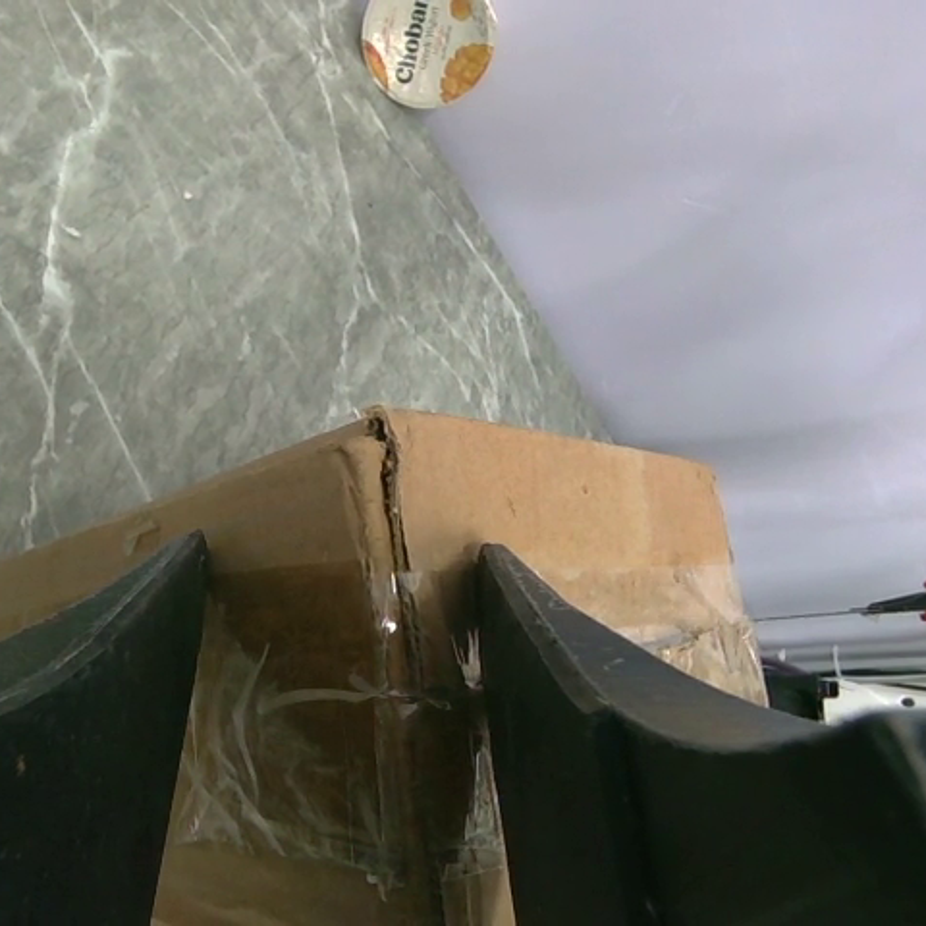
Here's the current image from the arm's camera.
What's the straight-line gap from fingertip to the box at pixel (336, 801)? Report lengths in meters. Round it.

Roughly 0.05 meters

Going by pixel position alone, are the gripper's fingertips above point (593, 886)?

Yes

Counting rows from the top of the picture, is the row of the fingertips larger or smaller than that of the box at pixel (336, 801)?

Smaller

